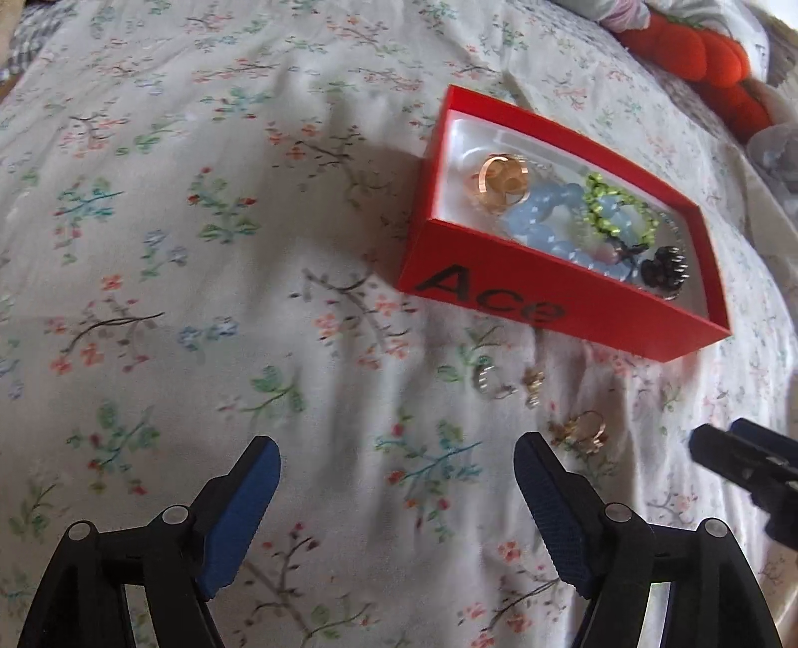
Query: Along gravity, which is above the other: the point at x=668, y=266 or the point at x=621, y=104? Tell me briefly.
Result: The point at x=668, y=266 is higher.
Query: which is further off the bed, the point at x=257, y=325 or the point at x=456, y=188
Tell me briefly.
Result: The point at x=456, y=188 is higher.
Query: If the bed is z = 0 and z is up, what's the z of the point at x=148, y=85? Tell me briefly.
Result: Its height is 0.0 cm.
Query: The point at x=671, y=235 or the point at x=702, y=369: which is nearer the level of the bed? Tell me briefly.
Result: The point at x=702, y=369 is lower.
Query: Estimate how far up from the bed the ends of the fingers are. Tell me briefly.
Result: The tips are 1.5 cm up.
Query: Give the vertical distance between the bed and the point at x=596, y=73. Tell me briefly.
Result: It's 3.1 cm up.
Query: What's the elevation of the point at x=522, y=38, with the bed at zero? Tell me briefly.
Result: It's 2.5 cm up.
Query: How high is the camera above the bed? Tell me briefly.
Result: It's 14.5 cm up.
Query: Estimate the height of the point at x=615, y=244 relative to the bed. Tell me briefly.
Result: It's 4.8 cm up.
